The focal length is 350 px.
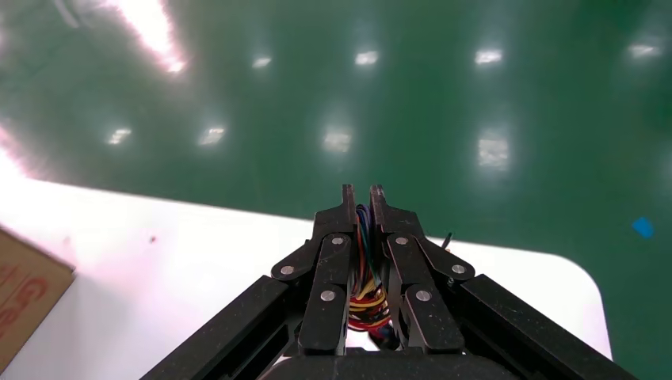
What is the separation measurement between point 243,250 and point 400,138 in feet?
1.095

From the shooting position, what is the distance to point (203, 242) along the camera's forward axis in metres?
0.544

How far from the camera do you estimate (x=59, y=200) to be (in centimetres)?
65.1

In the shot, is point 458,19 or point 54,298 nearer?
point 54,298

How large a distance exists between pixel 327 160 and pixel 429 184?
18.3 cm

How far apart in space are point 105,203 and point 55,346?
0.817 feet

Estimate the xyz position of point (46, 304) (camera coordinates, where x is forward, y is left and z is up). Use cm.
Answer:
(49.8, 42.5, -16.1)

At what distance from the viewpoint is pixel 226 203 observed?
602mm

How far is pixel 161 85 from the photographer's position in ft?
2.804

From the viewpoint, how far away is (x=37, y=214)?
2.089ft

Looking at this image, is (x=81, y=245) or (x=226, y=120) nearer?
(x=81, y=245)

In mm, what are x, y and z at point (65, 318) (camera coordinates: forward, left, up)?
(497, 397, -181)

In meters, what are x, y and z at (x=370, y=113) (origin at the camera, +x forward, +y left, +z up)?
(0.680, -0.062, 0.158)

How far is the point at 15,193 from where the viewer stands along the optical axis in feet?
2.232

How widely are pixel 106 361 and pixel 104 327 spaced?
2.00 inches

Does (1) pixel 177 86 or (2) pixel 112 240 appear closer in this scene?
(2) pixel 112 240

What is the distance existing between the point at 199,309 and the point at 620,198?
2.051 ft

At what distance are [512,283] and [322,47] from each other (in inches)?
26.84

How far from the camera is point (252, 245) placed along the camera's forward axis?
1.725ft

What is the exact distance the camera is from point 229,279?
1.633ft

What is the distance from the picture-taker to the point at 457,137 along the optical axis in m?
0.617
